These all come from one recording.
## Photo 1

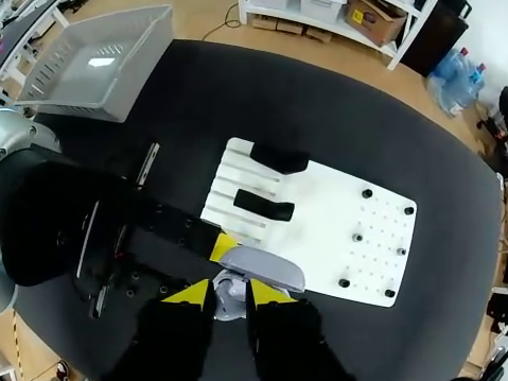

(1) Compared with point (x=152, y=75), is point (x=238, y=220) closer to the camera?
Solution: yes
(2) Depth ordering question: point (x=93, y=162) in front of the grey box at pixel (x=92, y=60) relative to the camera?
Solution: yes
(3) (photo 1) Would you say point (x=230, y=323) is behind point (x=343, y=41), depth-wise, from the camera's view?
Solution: no
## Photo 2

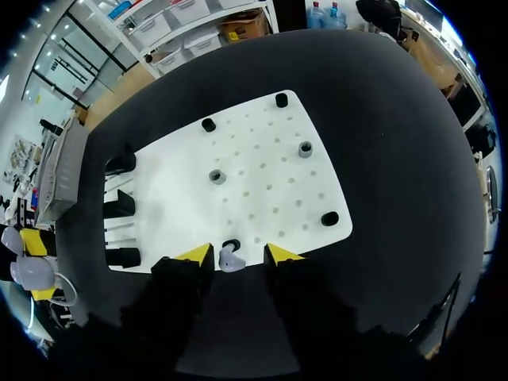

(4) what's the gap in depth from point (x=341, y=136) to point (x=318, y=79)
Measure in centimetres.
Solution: 2.3 cm
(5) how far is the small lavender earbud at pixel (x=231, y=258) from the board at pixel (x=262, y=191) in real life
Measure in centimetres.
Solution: 6.1 cm
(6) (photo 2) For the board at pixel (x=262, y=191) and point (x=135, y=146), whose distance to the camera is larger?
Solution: point (x=135, y=146)
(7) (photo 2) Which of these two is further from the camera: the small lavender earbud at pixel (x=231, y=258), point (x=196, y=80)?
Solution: point (x=196, y=80)
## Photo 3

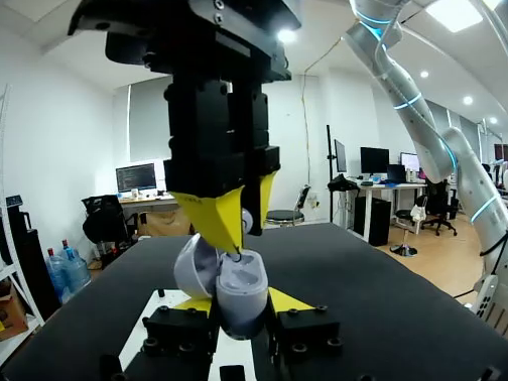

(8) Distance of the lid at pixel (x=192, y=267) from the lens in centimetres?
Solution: 9.0 cm
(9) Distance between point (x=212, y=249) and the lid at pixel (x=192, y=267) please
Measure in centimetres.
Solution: 1.7 cm
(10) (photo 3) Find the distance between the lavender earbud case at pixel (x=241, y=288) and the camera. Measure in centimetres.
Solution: 8.7 cm
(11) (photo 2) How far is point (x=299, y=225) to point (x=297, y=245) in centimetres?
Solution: 1.6 cm
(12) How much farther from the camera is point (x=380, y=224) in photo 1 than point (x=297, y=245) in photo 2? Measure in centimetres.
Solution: 14.9 cm
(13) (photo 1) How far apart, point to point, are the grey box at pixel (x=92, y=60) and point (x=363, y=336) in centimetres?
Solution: 73.5 cm
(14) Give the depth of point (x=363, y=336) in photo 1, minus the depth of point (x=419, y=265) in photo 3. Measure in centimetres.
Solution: -117.5 cm
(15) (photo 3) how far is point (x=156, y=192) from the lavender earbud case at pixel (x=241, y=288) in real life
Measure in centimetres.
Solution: 269.6 cm
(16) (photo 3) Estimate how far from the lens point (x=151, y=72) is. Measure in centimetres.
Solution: 244.6 cm
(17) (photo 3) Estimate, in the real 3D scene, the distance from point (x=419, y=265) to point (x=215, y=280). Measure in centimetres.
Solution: 211.3 cm
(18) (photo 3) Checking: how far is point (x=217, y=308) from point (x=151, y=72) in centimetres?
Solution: 326.4 cm
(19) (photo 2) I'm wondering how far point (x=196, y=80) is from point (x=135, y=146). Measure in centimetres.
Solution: 13.6 cm
